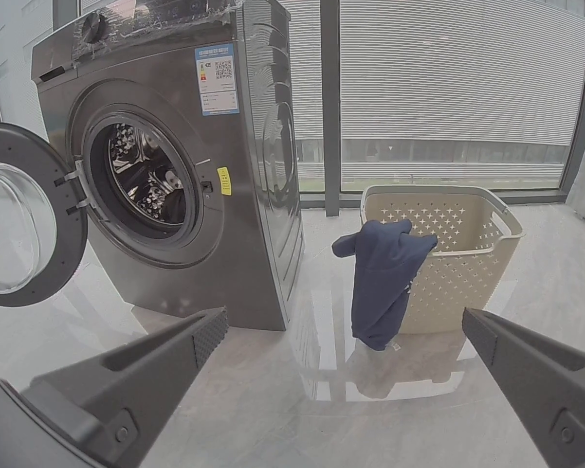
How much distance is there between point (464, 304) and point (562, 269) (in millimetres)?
631

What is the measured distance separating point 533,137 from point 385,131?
0.877 metres

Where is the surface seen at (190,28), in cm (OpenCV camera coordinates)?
(-17.2, -30.0, 29.8)

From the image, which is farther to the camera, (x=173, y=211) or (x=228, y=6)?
(x=173, y=211)

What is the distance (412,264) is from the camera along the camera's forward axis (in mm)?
426

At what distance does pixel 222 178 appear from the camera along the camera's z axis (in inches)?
17.59

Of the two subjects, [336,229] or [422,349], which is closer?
[422,349]

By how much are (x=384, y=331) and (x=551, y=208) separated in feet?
4.511

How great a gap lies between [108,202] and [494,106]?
1567mm

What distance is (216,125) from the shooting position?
1.278 feet

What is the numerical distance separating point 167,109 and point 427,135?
3.649ft

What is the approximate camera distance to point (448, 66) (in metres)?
0.816

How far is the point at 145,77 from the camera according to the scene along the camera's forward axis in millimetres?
361

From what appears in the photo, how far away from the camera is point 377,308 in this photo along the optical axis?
494 millimetres

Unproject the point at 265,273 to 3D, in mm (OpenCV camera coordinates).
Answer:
(-60, 89, 576)

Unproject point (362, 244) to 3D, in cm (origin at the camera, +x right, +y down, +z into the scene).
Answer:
(13.5, 2.3, 48.6)

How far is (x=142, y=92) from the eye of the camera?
38.4 cm

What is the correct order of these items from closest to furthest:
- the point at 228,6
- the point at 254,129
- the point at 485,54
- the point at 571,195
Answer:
the point at 228,6 → the point at 254,129 → the point at 485,54 → the point at 571,195

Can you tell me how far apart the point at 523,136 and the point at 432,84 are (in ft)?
2.073

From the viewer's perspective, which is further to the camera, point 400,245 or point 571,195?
point 571,195

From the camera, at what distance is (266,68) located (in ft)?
1.420

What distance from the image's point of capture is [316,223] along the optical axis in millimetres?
1159

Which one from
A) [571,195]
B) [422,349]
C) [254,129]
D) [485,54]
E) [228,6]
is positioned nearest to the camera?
[228,6]
